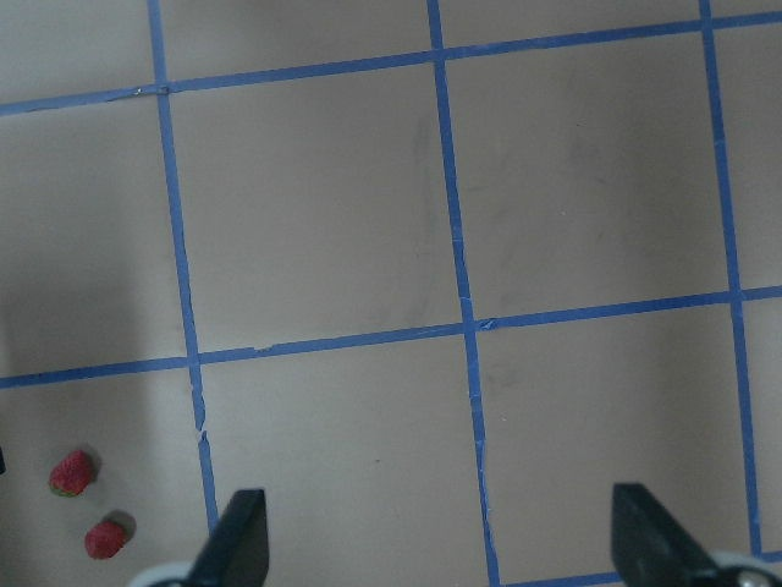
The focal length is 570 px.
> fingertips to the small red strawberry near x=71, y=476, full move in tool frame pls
left by 28.5 cm, down by 12.6 cm and forward by 30.0 cm
